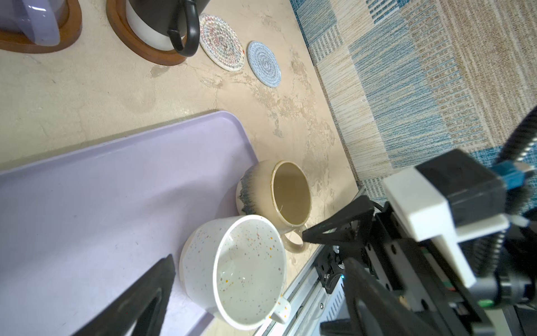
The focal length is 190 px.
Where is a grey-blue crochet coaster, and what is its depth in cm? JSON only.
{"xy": [261, 60], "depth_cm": 43.1}
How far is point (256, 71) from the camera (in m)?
0.406
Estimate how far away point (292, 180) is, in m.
0.286
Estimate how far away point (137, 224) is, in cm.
20.4
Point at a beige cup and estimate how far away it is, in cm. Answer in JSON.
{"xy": [273, 194], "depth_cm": 22.3}
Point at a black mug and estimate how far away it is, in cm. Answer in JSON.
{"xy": [172, 18], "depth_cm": 21.7}
